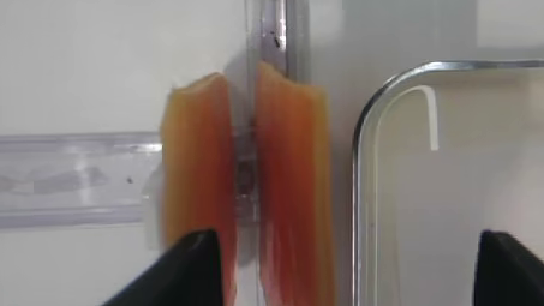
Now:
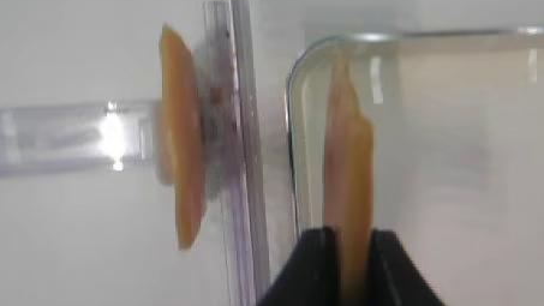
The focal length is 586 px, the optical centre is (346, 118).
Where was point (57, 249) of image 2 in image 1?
out of view
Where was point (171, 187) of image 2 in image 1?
hidden
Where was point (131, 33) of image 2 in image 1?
[141, 35]
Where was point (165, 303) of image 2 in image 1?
out of view
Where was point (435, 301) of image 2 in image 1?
on the gripper
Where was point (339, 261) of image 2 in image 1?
on the gripper
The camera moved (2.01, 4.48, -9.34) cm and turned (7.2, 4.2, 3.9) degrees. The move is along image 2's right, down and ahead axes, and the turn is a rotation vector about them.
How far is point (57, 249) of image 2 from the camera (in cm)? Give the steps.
Match in image 1: out of view, so can't triangulate
Depth ~ 29.5 cm
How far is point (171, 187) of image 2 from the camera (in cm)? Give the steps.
Match in image 1: hidden, so can't triangulate
Depth ~ 30.3 cm
